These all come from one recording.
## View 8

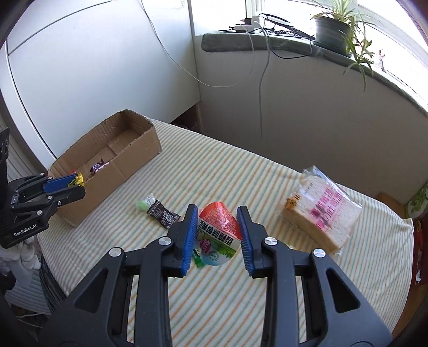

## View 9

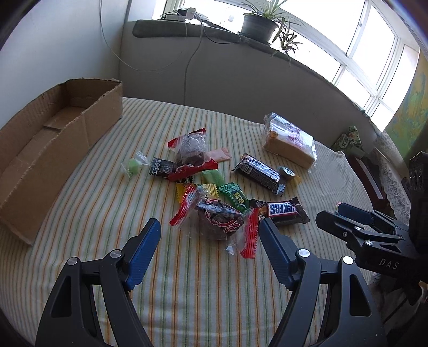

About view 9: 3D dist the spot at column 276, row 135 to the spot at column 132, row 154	22.5 centimeters
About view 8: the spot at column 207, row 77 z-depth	60.9 centimeters
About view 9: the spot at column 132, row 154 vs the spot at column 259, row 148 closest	the spot at column 132, row 154
